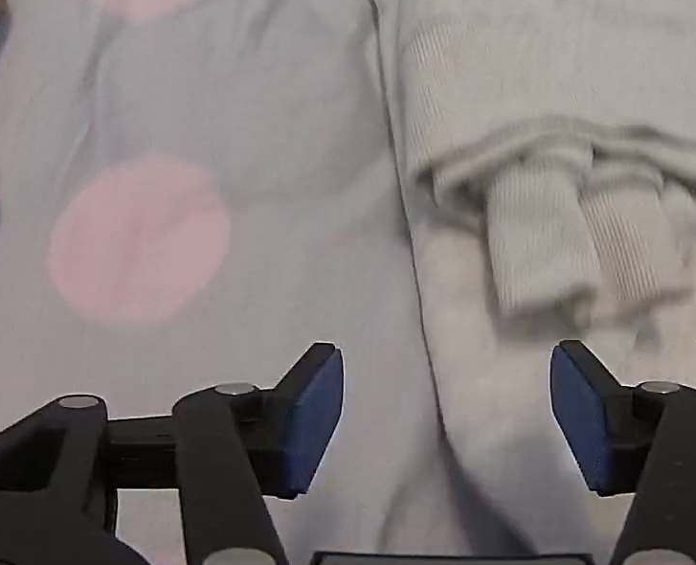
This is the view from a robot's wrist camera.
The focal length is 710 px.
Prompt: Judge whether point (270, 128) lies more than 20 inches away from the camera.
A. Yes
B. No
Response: B.

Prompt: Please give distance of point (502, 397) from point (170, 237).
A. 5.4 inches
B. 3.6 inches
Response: A.

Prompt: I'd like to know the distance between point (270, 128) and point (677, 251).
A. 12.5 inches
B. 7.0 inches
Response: B.

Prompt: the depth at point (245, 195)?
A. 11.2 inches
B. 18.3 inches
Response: A.

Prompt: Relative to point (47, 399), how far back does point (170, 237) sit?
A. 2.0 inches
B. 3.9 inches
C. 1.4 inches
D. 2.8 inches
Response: C.

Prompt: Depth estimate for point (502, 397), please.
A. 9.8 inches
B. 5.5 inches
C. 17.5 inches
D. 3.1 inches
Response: A.

